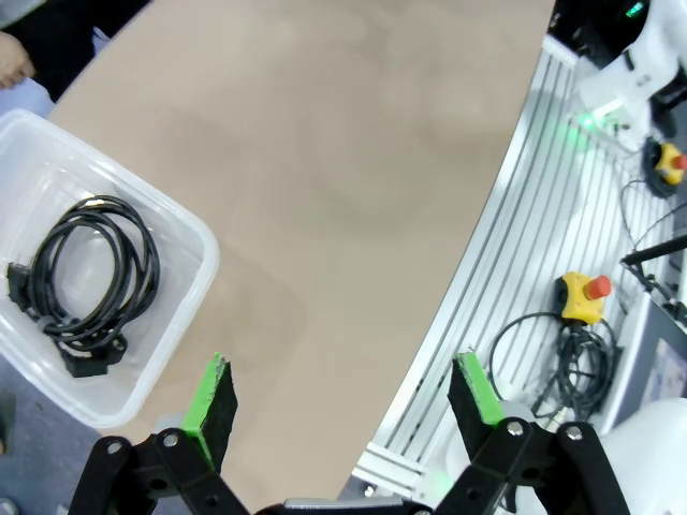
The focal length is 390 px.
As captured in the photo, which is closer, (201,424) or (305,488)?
(201,424)

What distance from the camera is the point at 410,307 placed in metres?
0.441

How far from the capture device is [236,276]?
418 mm

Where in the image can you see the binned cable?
(91, 274)

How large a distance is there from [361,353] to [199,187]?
267 mm

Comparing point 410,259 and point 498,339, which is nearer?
point 410,259

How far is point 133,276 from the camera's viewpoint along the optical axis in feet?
1.259

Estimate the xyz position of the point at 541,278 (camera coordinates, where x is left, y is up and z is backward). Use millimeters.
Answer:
(-358, -24, -637)

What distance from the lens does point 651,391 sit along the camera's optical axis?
566mm

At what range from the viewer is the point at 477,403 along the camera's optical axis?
10.9 cm

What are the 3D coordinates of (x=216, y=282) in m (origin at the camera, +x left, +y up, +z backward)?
(0.138, -0.019, -0.413)

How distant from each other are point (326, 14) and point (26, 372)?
1.941ft

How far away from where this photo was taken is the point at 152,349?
38.2 centimetres

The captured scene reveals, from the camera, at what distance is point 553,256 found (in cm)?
64.9

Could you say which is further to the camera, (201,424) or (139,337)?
(139,337)

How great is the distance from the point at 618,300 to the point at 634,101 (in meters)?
0.434

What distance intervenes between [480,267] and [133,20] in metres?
0.693

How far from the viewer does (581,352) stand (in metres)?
0.614
